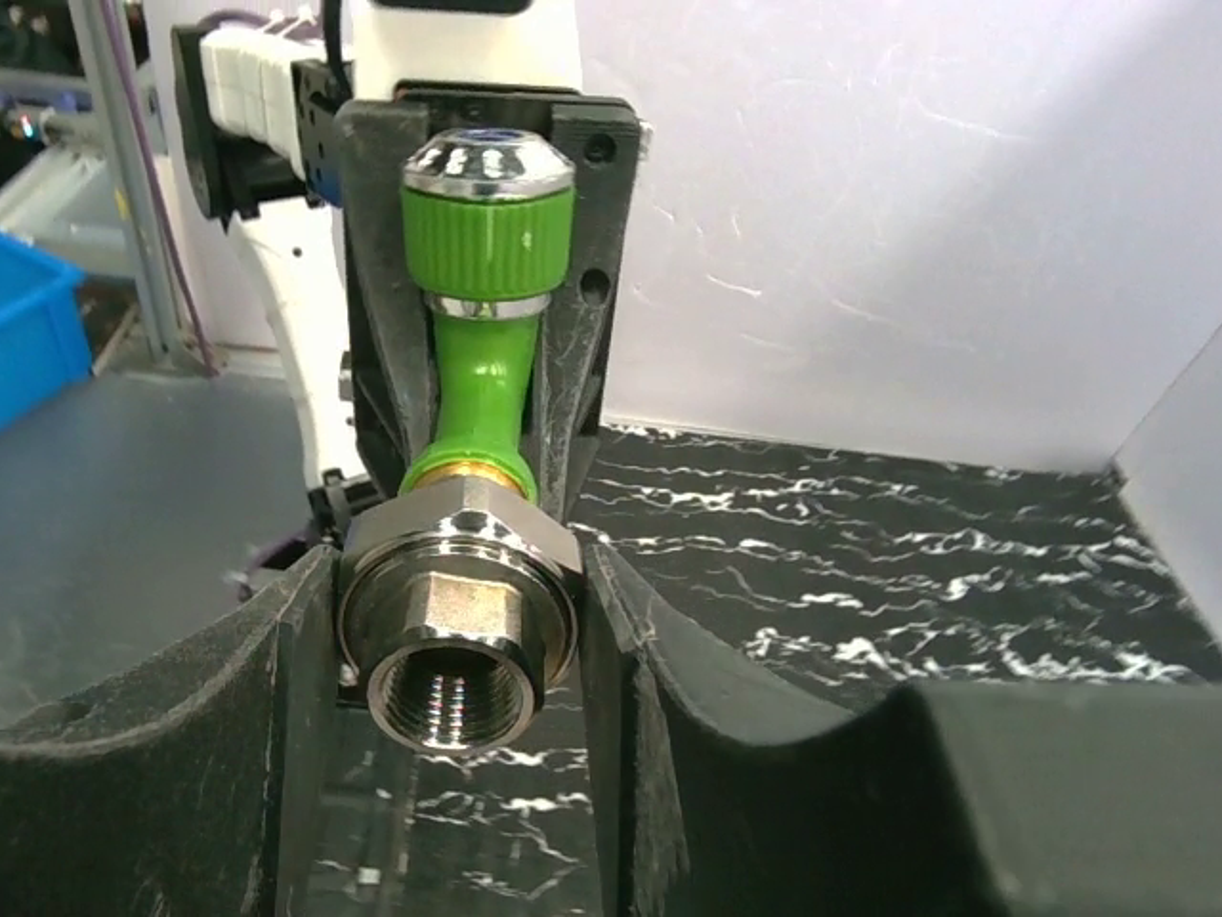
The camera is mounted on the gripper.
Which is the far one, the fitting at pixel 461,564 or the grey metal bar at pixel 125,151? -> grey metal bar
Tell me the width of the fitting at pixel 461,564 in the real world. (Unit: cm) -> 3.7
